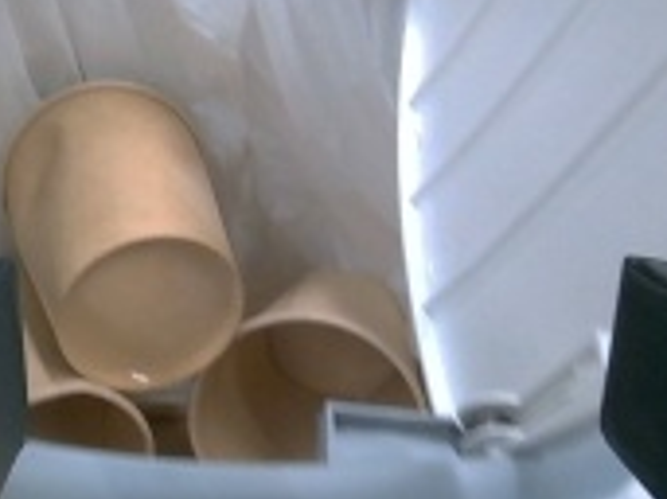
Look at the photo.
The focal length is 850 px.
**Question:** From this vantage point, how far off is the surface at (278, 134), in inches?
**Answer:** 11.2 in

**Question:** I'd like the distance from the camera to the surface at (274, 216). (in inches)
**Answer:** 12.2 in

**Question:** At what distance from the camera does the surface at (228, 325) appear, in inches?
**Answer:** 9.5 in

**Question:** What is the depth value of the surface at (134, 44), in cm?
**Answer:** 26.2 cm

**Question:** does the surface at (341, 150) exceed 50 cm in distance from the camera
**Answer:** no

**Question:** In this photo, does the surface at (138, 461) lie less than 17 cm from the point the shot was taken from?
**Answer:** yes

